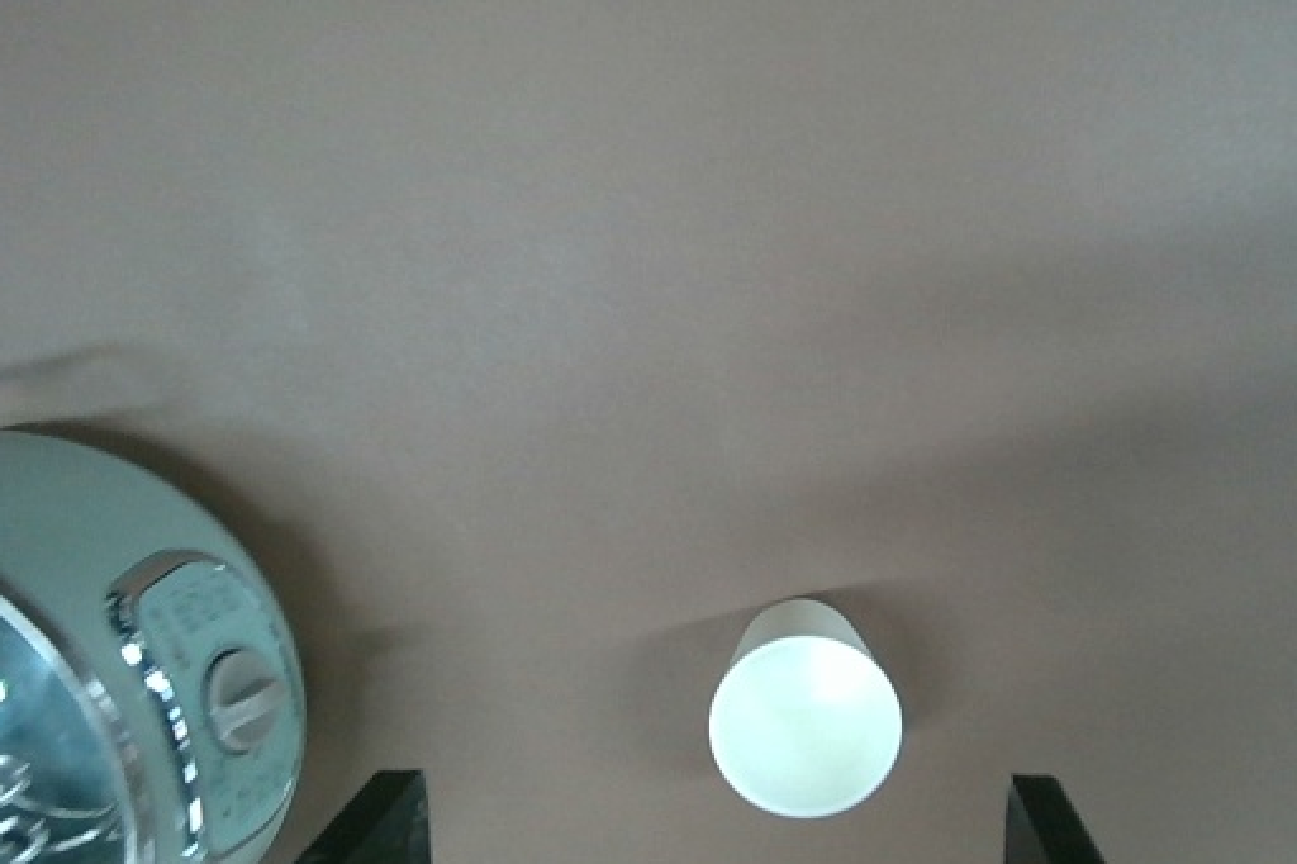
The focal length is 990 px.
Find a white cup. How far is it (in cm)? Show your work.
Location: (806, 723)
Opposite edges: (737, 651), (875, 789)
Size in the image = sqrt((875 - 737)^2 + (789 - 651)^2) = 195 px
Real size: about 8.0 cm
Distance = focal length * real size / size in the image = 990 * 8.0 / 195 = 40.6 cm
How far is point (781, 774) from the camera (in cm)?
39.4
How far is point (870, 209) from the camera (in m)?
0.440
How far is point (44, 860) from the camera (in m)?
0.432
